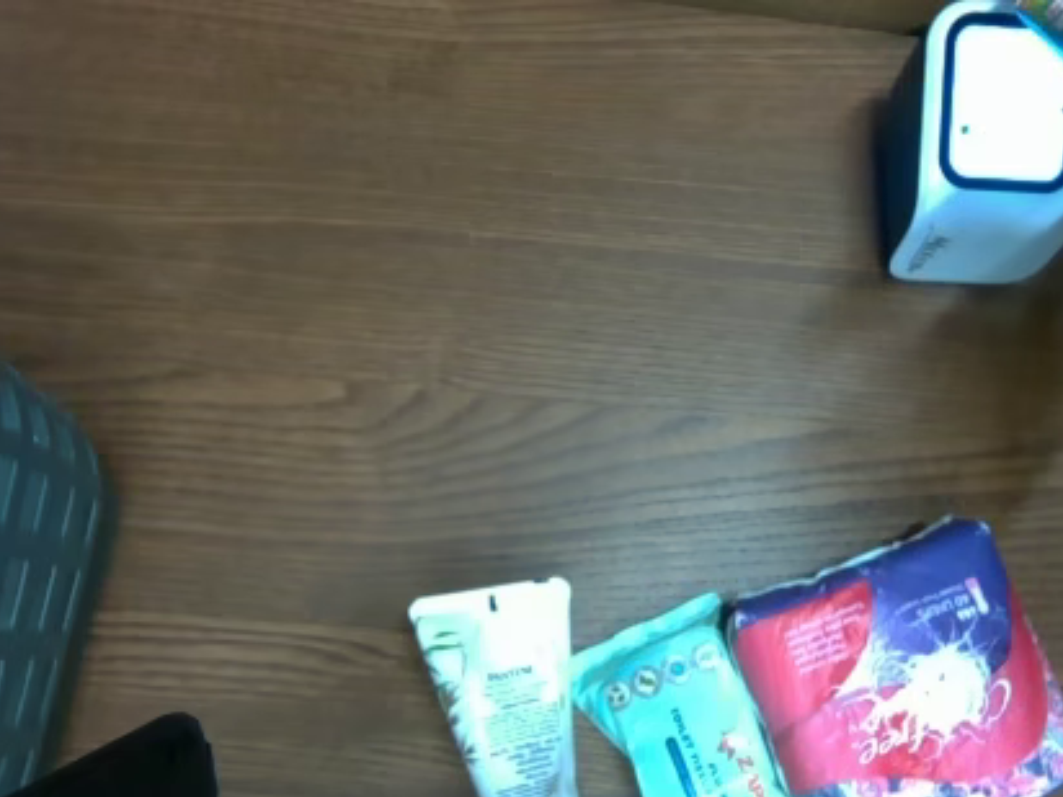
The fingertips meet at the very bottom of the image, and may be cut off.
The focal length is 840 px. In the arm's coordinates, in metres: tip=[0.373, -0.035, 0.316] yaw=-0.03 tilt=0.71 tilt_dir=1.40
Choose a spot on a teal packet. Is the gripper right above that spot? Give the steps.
Teal packet: pixel (661, 692)
Going straight down, the gripper lands at: (555, 693)
Error right in the picture ≈ 0.049 m
Error up in the picture ≈ 0.001 m
Picture right, in the arm's axes = (cos(yaw), sin(yaw)) = (cos(-0.03), sin(-0.03)) = (1.000, -0.030)
Picture up, in the arm's axes = (-sin(yaw), cos(yaw)) = (0.030, 1.000)
Move = error right * picture right + error up * picture up = 0.049 * (1.000, -0.030) + 0.001 * (0.030, 1.000) = (0.049, 0.000) m
New position = tip + move = (0.373, -0.035) + (0.049, 0.000) = (0.422, -0.035) m
Distance to move = sqrt(0.049^2 + 0.000^2) = 0.049 m
Lined up (within 0.02 m)? 0.049 >= 0.02, so no
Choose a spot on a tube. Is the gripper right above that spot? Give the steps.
Tube: pixel (494, 633)
Going straight down, the gripper lands at: (555, 693)
Error right in the picture ≈ -0.028 m
Error up in the picture ≈ 0.026 m
Picture right, in the arm's axes = (cos(yaw), sin(yaw)) = (cos(-0.03), sin(-0.03)) = (1.000, -0.030)
Picture up, in the arm's axes = (-sin(yaw), cos(yaw)) = (0.030, 1.000)
Move = error right * picture right + error up * picture up = -0.028 * (1.000, -0.030) + 0.026 * (0.030, 1.000) = (-0.027, 0.027) m
New position = tip + move = (0.373, -0.035) + (-0.027, 0.027) = (0.346, -0.008) m
Distance to move = sqrt((-0.027)^2 + 0.027^2) = 0.038 m
Lined up (within 0.02 m)? 0.038 >= 0.02, so no
